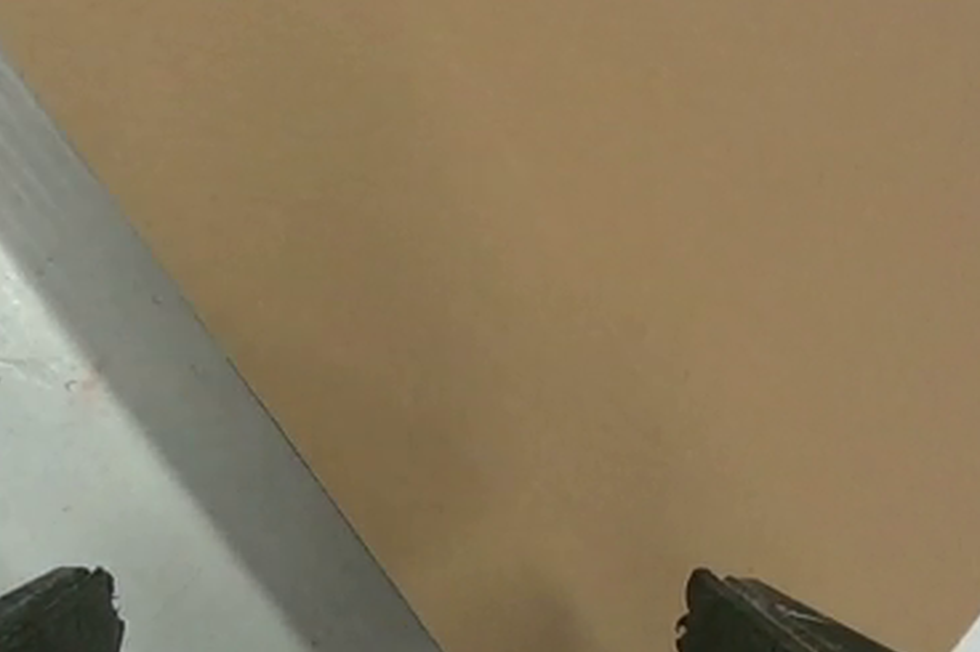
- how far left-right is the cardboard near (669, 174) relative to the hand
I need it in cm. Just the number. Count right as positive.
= +5.3
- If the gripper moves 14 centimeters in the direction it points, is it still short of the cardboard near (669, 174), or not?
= No.
